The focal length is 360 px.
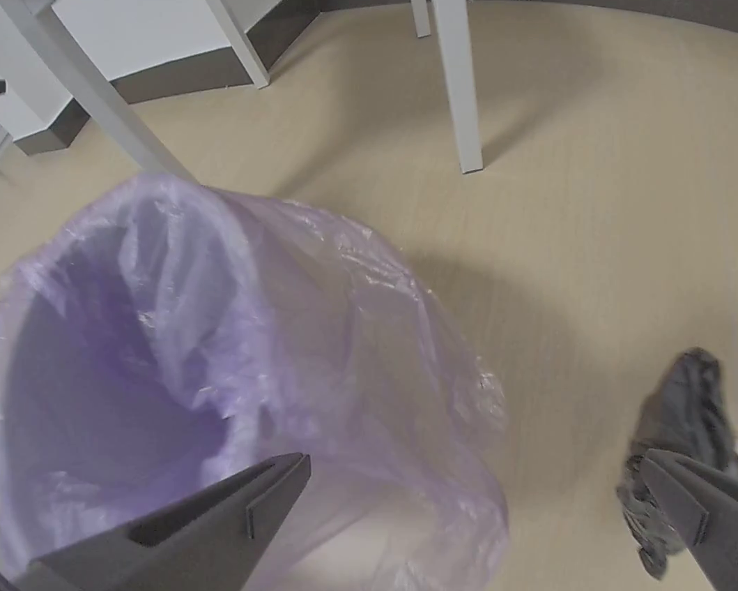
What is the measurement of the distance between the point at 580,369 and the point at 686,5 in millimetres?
746

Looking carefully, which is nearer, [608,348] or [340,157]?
[608,348]

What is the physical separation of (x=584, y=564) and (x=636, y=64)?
2.226 ft

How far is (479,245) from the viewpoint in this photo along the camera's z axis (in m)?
0.374

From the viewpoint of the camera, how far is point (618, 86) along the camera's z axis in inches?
15.55

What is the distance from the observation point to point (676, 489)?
0.200ft

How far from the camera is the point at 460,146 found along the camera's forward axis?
0.381 metres

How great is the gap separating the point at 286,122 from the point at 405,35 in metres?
0.286

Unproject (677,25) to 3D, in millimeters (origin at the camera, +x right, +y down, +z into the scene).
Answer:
(550, -530, 411)

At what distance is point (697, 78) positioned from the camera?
1.163 ft

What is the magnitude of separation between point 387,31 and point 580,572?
872 mm

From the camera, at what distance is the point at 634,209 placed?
1.058 feet

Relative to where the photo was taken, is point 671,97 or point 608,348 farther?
point 671,97

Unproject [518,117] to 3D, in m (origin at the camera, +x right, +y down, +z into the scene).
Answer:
(0.193, -0.245, 0.427)

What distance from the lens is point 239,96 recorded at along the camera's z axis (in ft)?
2.241

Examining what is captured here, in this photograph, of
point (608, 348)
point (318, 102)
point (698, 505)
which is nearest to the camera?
point (698, 505)

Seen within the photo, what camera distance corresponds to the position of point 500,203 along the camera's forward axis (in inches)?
15.16

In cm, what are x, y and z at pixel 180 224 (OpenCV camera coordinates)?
(-10.0, -3.5, 18.4)

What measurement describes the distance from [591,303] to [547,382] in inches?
3.59

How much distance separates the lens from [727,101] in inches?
12.61

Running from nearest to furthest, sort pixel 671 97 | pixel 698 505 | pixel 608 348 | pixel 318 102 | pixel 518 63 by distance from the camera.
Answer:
pixel 698 505
pixel 608 348
pixel 671 97
pixel 518 63
pixel 318 102

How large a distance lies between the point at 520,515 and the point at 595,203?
33.4 cm

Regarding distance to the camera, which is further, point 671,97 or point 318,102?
point 318,102
